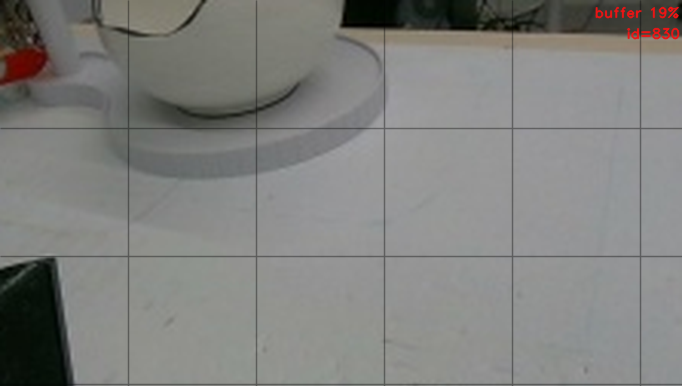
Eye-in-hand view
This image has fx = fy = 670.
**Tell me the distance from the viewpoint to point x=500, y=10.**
~212.9 centimetres.

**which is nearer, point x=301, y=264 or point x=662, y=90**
Point x=301, y=264.

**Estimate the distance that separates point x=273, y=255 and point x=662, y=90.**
~22.9 centimetres.

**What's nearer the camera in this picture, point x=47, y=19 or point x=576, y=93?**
Point x=576, y=93.

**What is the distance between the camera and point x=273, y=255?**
~27.9 centimetres.

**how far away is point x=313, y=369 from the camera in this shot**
~22.2 centimetres.

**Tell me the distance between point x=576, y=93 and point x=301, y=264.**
~19.4 centimetres.

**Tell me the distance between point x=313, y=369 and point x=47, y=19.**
~32.7 centimetres.

